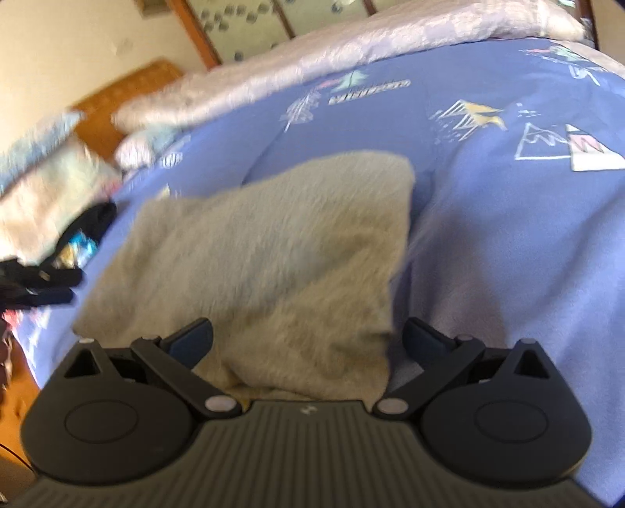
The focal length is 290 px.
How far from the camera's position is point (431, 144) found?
0.28m

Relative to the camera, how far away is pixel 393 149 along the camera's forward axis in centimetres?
30.5

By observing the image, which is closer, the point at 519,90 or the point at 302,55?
the point at 519,90

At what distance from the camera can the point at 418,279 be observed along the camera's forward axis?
166 mm

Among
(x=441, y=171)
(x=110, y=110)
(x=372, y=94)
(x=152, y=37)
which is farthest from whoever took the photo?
(x=152, y=37)

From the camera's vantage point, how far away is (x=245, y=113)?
749 mm

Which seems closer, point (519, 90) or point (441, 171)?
point (441, 171)

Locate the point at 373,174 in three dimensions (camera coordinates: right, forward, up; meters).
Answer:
(0.035, 0.148, 0.040)

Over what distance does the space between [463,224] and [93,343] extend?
219 mm

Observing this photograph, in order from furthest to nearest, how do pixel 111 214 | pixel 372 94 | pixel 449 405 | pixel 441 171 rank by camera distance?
pixel 111 214 → pixel 372 94 → pixel 441 171 → pixel 449 405

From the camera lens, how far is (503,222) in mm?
173

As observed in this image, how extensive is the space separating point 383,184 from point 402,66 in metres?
0.60

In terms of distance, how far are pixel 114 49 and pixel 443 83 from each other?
1879 millimetres

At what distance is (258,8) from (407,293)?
236.2 cm

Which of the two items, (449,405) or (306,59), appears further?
(306,59)

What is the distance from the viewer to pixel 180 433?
44 millimetres

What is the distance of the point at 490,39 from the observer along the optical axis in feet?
1.74

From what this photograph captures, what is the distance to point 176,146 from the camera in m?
0.87

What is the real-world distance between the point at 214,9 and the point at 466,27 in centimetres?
203.7

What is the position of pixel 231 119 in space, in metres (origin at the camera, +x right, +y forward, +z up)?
(-0.223, 0.770, 0.383)

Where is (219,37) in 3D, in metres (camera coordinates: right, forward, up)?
(-0.706, 1.790, 1.700)

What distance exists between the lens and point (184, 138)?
0.92 m

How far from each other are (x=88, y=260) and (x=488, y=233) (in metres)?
0.70
